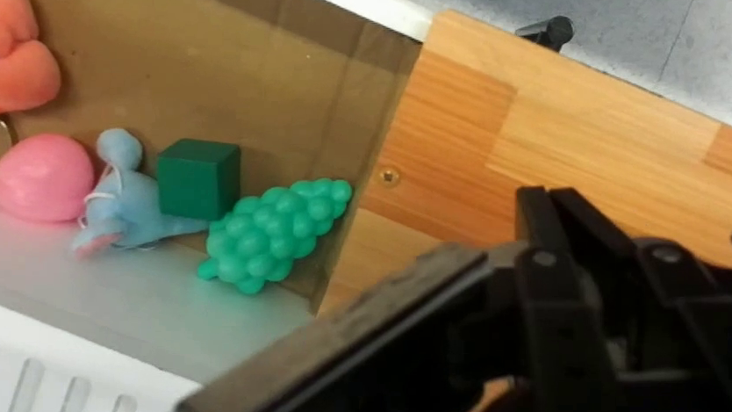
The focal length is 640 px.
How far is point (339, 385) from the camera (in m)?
0.090
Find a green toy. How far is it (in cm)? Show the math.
Pixel: (263, 235)
Edge pixels: (219, 278), (325, 178)
Size in pixels = √((325 - 219)² + (278 - 178)²) = 146 px
Actual size ≈ 6.7 cm
Depth = focal length · actual size / size in pixels = 640 · 6.7 / 146 = 29.4 cm
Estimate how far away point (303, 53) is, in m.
0.302
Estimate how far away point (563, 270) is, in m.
0.112
